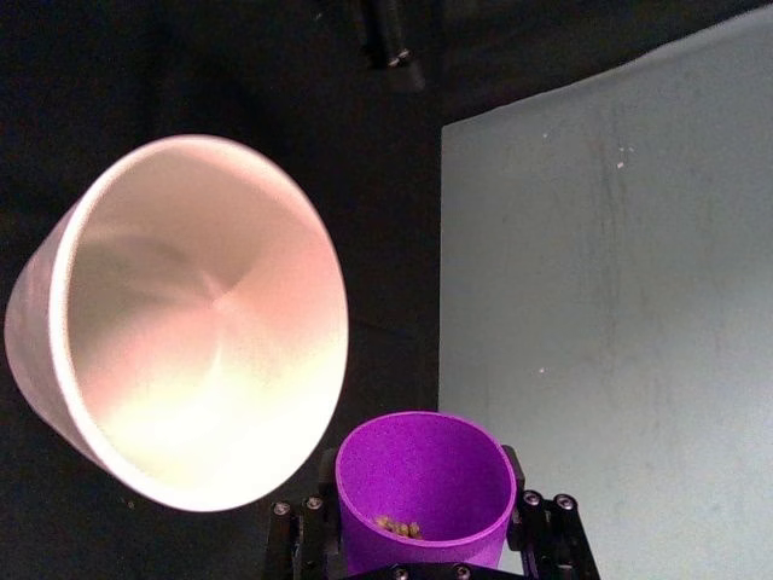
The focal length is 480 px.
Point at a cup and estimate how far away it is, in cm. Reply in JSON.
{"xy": [178, 329], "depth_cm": 22.6}
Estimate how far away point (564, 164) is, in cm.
79.5
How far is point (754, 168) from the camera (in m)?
0.65
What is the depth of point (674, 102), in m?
0.73
